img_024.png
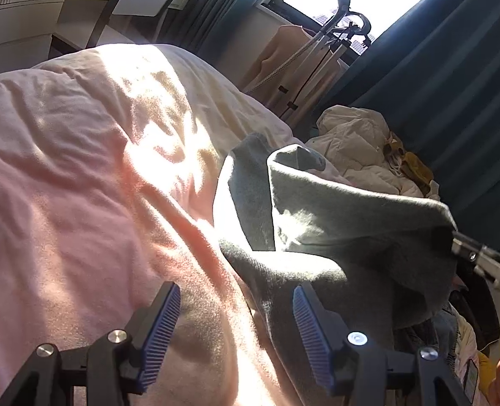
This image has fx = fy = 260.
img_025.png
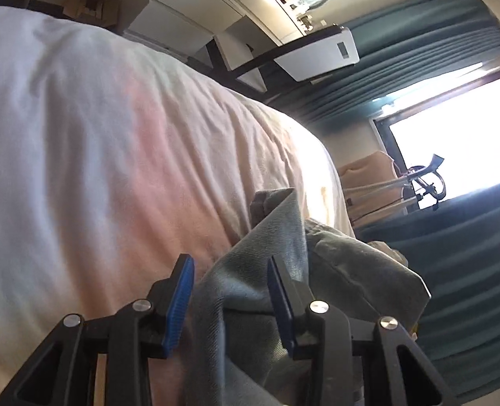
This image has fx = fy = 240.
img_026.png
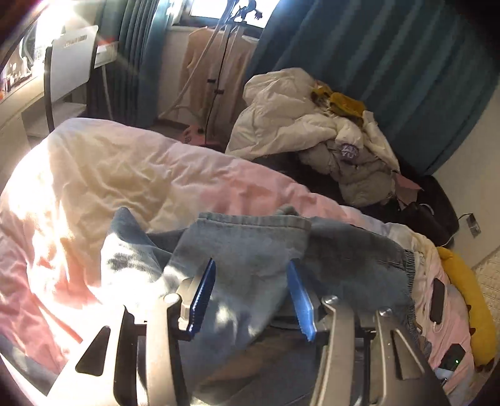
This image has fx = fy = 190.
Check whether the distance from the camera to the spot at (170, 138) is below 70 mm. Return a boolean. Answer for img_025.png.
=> False
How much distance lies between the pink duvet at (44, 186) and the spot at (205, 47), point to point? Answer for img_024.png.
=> Roughly 1468 mm.
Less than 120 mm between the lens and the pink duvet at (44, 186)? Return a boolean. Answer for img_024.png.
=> False
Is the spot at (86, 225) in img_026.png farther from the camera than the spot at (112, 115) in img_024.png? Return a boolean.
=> False
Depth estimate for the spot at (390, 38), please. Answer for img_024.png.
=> Roughly 971 mm.
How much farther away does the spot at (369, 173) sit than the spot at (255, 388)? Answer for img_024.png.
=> Roughly 763 mm.
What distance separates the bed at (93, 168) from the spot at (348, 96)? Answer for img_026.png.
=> Roughly 1294 mm.
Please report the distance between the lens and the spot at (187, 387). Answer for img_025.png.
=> Roughly 103 mm.
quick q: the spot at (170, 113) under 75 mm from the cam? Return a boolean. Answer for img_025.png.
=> False
